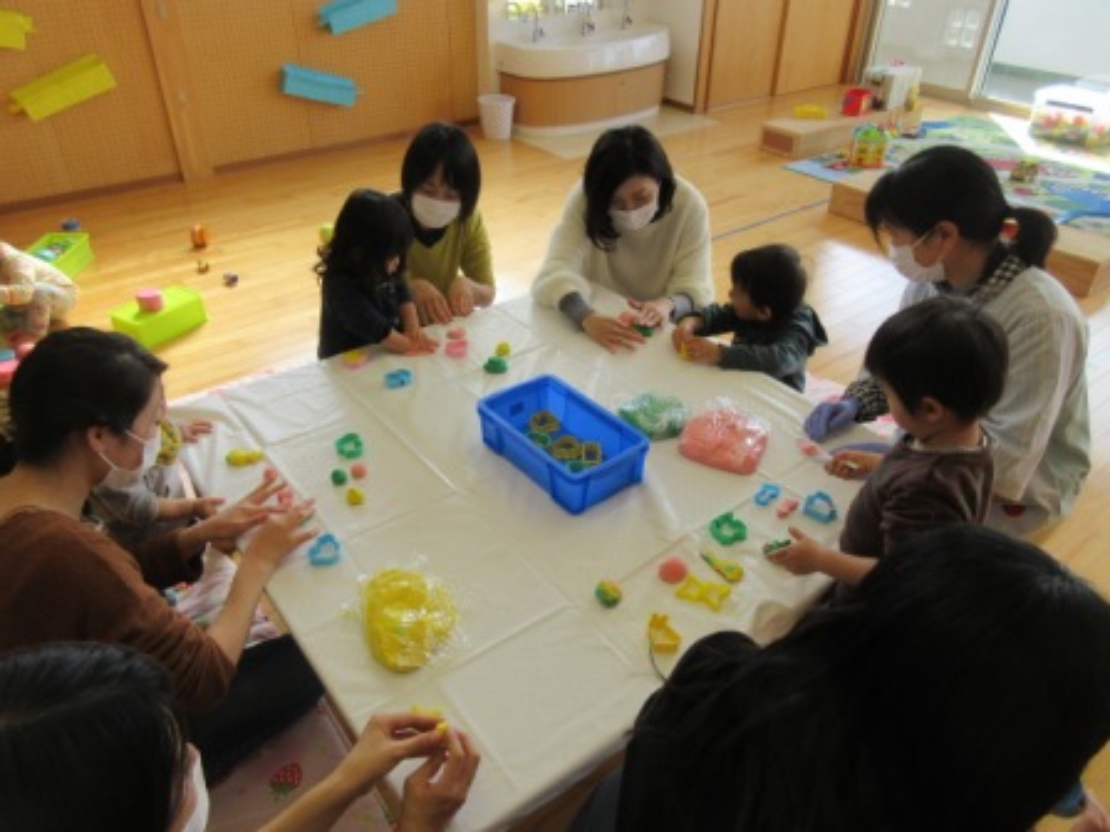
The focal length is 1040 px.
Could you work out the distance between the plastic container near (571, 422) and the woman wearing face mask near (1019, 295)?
approx. 3.0 feet

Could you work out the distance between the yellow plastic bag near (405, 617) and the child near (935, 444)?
approx. 3.0 feet

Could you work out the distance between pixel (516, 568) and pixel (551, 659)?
approx. 0.6 feet

